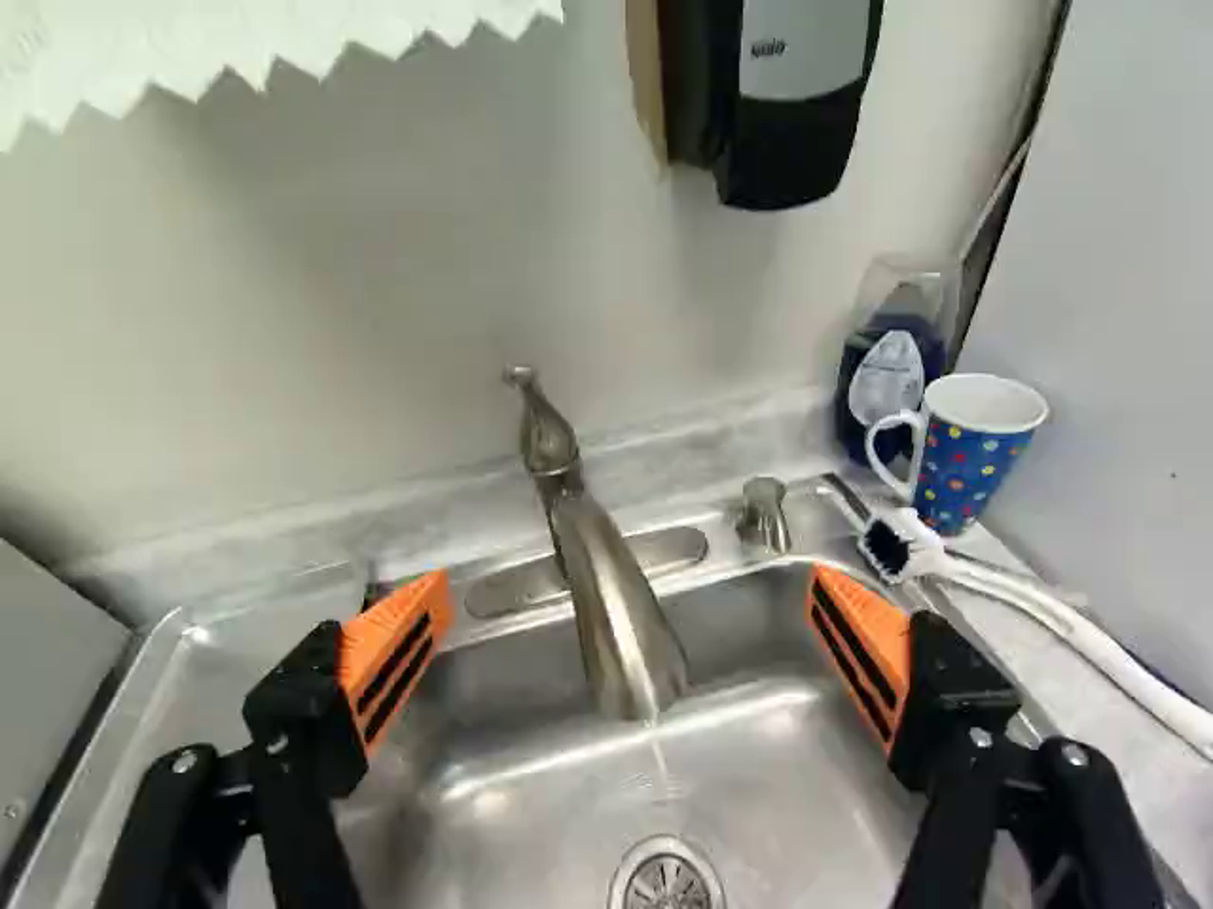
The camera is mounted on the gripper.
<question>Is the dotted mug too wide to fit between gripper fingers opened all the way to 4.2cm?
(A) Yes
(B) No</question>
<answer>(A) Yes</answer>
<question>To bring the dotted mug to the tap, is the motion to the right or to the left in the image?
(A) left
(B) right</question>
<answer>(A) left</answer>
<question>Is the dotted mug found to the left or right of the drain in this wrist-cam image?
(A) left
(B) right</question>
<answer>(B) right</answer>
